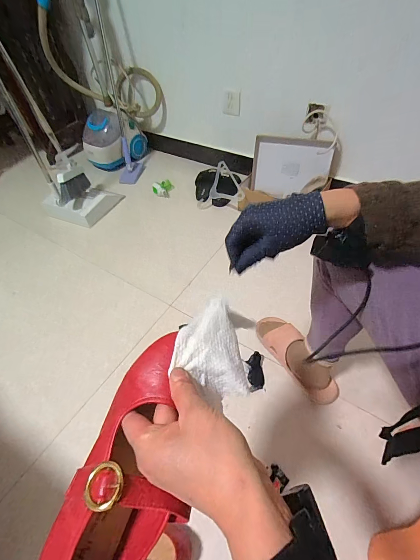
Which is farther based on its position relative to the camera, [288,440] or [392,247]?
[288,440]

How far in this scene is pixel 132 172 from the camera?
1.526 metres

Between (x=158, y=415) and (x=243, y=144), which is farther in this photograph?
(x=243, y=144)

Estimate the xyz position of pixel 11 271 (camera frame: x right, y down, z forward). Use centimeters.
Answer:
(-78.8, -4.1, 116.6)

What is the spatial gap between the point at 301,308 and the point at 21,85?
1.197 meters

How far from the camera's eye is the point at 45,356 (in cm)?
86.6

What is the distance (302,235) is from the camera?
32.8 cm

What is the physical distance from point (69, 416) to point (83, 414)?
32 millimetres

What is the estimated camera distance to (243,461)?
0.672 ft

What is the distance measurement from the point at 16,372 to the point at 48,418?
6.63 inches

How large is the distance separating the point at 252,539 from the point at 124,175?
5.178 ft

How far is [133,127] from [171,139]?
21.4cm

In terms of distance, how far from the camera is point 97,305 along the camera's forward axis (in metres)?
1.005

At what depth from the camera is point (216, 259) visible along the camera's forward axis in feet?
3.560

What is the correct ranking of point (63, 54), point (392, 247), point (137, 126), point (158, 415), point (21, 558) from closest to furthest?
1. point (158, 415)
2. point (392, 247)
3. point (21, 558)
4. point (63, 54)
5. point (137, 126)

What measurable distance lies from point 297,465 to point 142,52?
167.8 centimetres

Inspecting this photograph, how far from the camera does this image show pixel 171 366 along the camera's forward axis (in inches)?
11.20

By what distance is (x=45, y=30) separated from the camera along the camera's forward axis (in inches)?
46.91

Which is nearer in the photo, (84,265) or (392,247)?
(392,247)

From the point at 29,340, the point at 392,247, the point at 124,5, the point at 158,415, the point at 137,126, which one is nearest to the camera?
the point at 158,415

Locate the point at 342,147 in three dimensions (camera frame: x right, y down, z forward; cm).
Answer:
(54.3, -54.3, 111.2)

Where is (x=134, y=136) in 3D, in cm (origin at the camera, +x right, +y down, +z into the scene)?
(-42.4, -82.0, 159.4)

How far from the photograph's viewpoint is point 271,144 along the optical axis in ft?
3.817
